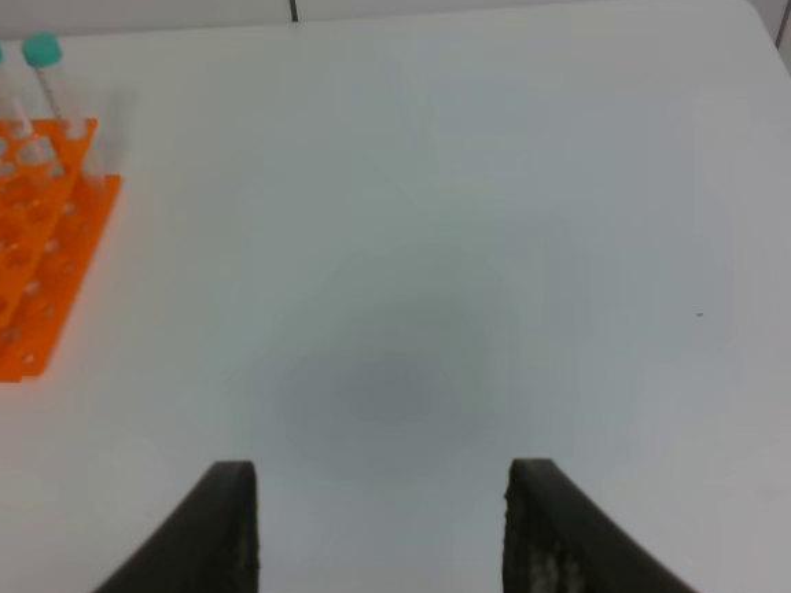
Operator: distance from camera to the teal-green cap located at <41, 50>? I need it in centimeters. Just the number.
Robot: 46.9
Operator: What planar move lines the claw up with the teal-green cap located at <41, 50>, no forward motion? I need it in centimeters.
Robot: left by 16.4 / up by 2.3
